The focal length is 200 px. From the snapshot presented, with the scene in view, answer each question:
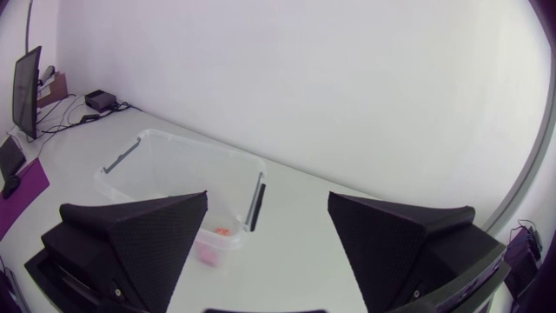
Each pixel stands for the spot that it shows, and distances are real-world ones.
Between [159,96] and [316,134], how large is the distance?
649 millimetres

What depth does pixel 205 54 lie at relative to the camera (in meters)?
0.58

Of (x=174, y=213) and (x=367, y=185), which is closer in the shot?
(x=174, y=213)

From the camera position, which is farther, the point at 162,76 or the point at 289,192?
the point at 162,76

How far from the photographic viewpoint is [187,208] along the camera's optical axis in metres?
0.08

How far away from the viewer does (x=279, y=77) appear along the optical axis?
0.55 m

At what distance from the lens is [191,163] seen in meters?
0.40

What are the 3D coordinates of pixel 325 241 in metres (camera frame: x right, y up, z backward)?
(0.135, -0.232, -0.433)

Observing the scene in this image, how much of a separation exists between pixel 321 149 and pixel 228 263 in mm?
429

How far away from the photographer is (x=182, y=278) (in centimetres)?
29.2

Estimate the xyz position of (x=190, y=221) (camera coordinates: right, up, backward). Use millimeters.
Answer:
(-37, -35, -82)

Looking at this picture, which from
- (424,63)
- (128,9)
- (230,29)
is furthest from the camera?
(128,9)

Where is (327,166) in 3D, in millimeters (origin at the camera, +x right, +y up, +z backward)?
(188, -66, -634)

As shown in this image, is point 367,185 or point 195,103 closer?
point 367,185

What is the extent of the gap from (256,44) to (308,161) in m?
0.40

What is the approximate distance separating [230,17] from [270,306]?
0.73 metres

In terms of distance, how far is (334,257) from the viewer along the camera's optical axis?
15.53 inches

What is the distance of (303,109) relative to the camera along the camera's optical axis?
1.873 ft

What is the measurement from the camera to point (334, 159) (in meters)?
0.61

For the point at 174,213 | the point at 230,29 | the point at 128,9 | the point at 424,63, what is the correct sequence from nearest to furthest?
the point at 174,213, the point at 424,63, the point at 230,29, the point at 128,9

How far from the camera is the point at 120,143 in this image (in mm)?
569

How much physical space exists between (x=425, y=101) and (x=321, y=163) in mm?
393

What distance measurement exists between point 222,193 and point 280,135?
0.29 metres
